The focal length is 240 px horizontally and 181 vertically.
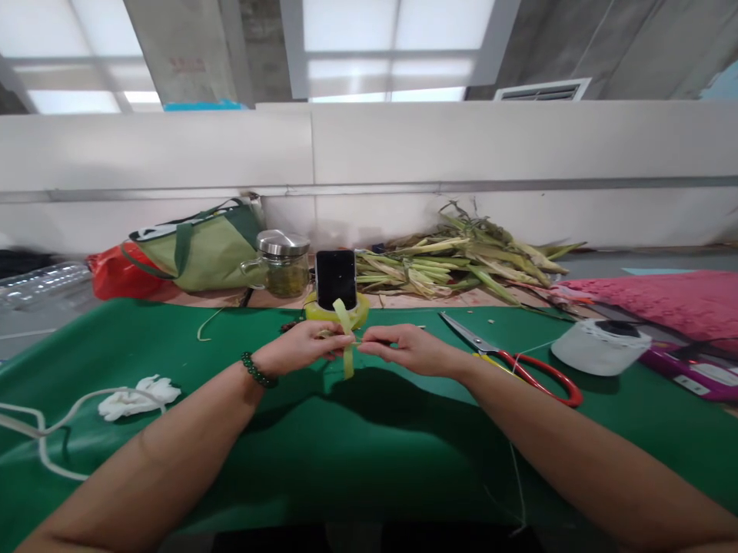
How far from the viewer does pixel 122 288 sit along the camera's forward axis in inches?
17.85

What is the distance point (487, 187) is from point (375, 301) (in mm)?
518

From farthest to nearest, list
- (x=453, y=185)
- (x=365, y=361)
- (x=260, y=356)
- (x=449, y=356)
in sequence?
(x=453, y=185)
(x=365, y=361)
(x=449, y=356)
(x=260, y=356)

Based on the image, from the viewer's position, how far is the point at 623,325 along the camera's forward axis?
39.8 cm

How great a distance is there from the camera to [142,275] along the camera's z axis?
508 millimetres

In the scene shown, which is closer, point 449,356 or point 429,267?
point 449,356

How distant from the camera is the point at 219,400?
20.2 centimetres

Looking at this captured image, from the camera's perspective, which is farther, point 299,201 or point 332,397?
point 299,201

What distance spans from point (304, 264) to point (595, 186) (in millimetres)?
844

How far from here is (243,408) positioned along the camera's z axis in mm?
220

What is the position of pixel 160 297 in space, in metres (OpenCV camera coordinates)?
(-0.500, 0.066, 0.485)

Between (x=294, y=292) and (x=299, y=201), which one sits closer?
(x=294, y=292)

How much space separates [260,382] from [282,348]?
49mm

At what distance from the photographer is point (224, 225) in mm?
433

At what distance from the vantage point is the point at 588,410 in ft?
1.24

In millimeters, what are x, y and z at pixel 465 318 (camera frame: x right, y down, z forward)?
(180, 109, 512)

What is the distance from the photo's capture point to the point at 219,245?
0.45 metres

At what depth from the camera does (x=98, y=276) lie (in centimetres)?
40.9

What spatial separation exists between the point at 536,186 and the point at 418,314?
1.970 feet

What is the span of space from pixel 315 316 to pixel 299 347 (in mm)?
194

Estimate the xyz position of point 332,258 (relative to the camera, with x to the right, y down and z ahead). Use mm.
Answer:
(-70, -44, 440)

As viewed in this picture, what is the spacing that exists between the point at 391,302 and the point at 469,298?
0.18m

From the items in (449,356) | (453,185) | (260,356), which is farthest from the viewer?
(453,185)
